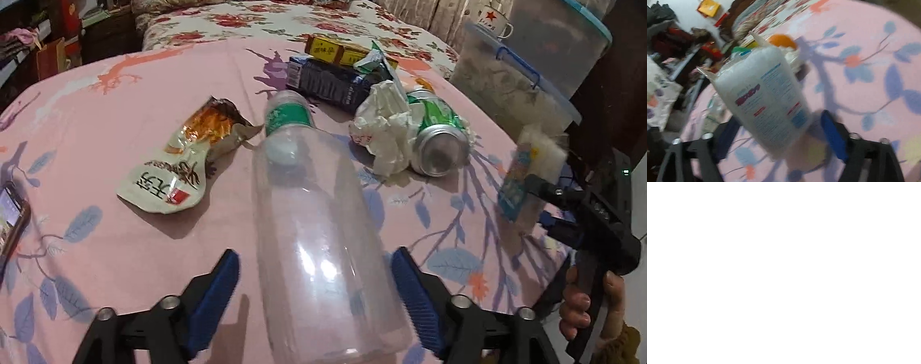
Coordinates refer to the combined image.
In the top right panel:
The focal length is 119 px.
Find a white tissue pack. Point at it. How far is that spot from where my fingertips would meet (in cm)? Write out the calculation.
Where the fingertips would meet: pixel (781, 115), depth ≈ 12.9 cm
White tissue pack: pixel (769, 97), depth ≈ 8.6 cm
Forward = object depth − fingertip depth = 8.6 − 12.9 = -4.3 cm
Right of the fingertips ≈ -0.9 cm
Down from the fingertips ≈ -2.5 cm
Total distance = √(forward² + right² + down²) = √((-4.3)² + (-0.9)² + (-2.5)²) = 5.1 cm
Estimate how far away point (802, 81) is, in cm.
18.6
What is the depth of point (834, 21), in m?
0.229
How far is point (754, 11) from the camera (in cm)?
160.7
